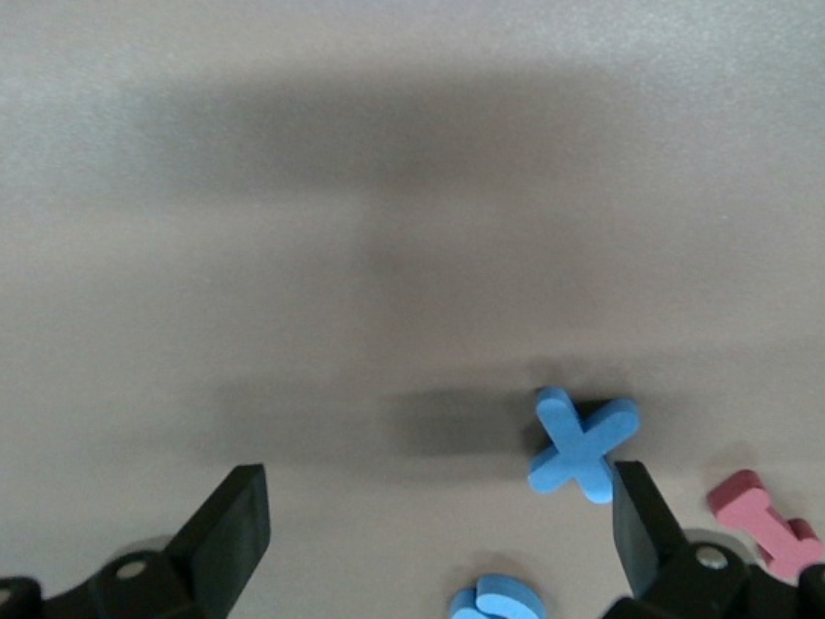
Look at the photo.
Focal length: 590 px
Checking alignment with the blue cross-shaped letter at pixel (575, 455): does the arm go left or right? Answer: Right
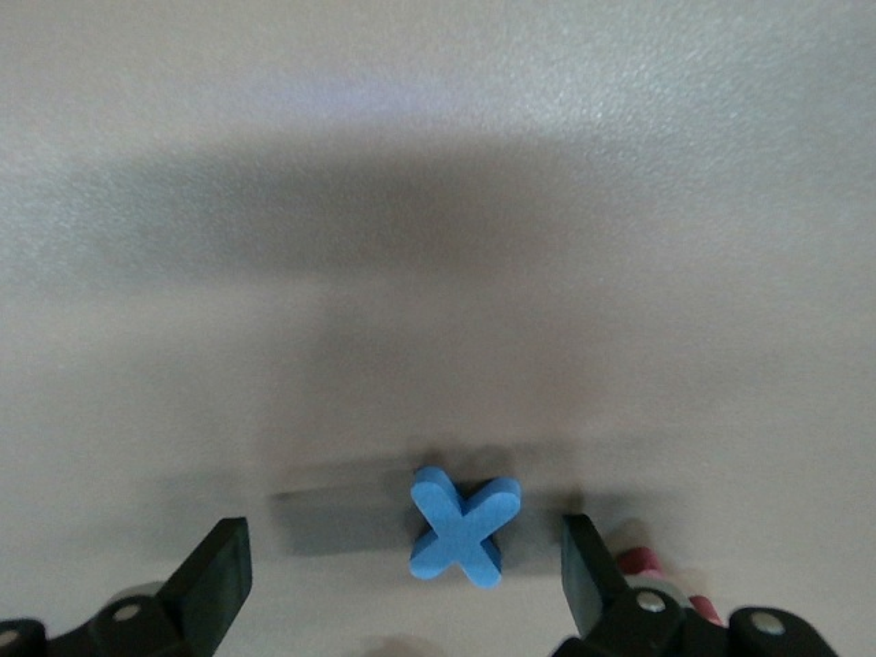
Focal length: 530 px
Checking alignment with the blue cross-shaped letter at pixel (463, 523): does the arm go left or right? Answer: Right
